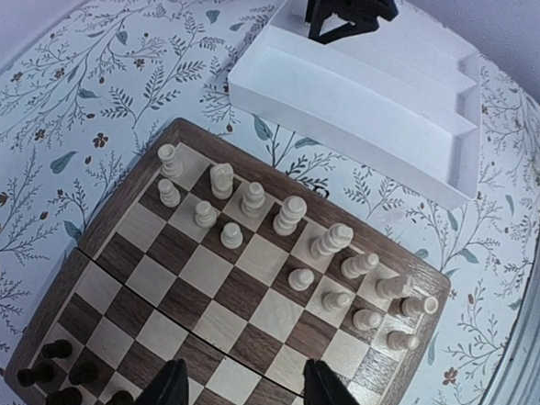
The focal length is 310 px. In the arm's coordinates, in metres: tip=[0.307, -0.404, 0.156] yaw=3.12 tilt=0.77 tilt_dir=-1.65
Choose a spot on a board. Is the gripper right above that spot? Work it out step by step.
Board: at (177, 296)
Going straight down, the gripper lands at: (236, 343)
Error right in the image ~ -0.044 m
Error up in the image ~ 0.034 m
Image right, in the arm's axes = (cos(yaw), sin(yaw)) = (cos(3.12), sin(3.12)) = (-1.000, 0.022)
Image up, in the arm's axes = (-sin(yaw), cos(yaw)) = (-0.022, -1.000)
Move = error right * image right + error up * image up = -0.044 * (-1.000, 0.022) + 0.034 * (-0.022, -1.000) = (0.043, -0.035) m
Target = tip + move = (0.307, -0.404) + (0.043, -0.035) = (0.350, -0.439) m
Distance to move = sqrt(0.043**2 + (-0.035)**2) = 0.055 m
Lined up (within 0.02 m)? 0.055 >= 0.02, so no
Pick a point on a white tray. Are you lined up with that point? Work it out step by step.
White tray: at (389, 96)
Going straight down, the gripper lands at: (236, 343)
Error right in the image ~ 0.171 m
Error up in the image ~ 0.246 m
Image right, in the arm's axes = (cos(yaw), sin(yaw)) = (cos(3.12), sin(3.12)) = (-1.000, 0.022)
Image up, in the arm's axes = (-sin(yaw), cos(yaw)) = (-0.022, -1.000)
Move = error right * image right + error up * image up = 0.171 * (-1.000, 0.022) + 0.246 * (-0.022, -1.000) = (-0.176, -0.242) m
Target = tip + move = (0.307, -0.404) + (-0.176, -0.242) = (0.131, -0.646) m
Distance to move = sqrt((-0.176)**2 + (-0.242)**2) = 0.299 m
Lined up (within 0.02 m)? 0.299 >= 0.02, so no
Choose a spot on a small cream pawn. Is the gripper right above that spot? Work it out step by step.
Small cream pawn: at (399, 340)
Going straight down, the gripper lands at: (236, 343)
Error right in the image ~ 0.120 m
Error up in the image ~ -0.004 m
Image right, in the arm's axes = (cos(yaw), sin(yaw)) = (cos(3.12), sin(3.12)) = (-1.000, 0.022)
Image up, in the arm's axes = (-sin(yaw), cos(yaw)) = (-0.022, -1.000)
Move = error right * image right + error up * image up = 0.120 * (-1.000, 0.022) + (-0.004) * (-0.022, -1.000) = (-0.120, 0.007) m
Target = tip + move = (0.307, -0.404) + (-0.120, 0.007) = (0.187, -0.397) m
Distance to move = sqrt((-0.120)**2 + 0.007**2) = 0.120 m
Lined up (within 0.02 m)? 0.120 >= 0.02, so no
